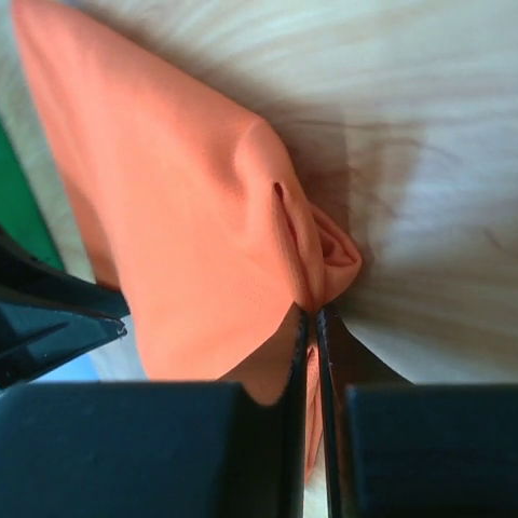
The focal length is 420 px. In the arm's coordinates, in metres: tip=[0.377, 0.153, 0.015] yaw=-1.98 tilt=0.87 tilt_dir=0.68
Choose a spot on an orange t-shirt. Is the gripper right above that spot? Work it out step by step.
Orange t-shirt: at (183, 216)
Going straight down, the gripper lands at: (323, 309)
Gap right in the image ≈ -0.081 m
Gap up in the image ≈ 0.014 m
Image right, in the arm's axes = (cos(yaw), sin(yaw)) = (cos(-1.98), sin(-1.98)) = (-0.398, -0.917)
Image up, in the arm's axes = (-sin(yaw), cos(yaw)) = (0.917, -0.398)
Move = gap right · image right + gap up · image up = -0.081 · (-0.398, -0.917) + 0.014 · (0.917, -0.398) = (0.045, 0.069) m
Goal = tip + move = (0.377, 0.153) + (0.045, 0.069) = (0.422, 0.222) m
Length of the move = √(0.045² + 0.069²) = 0.082 m
Lined up (within 0.02 m)? 0.082 ≥ 0.02, so no
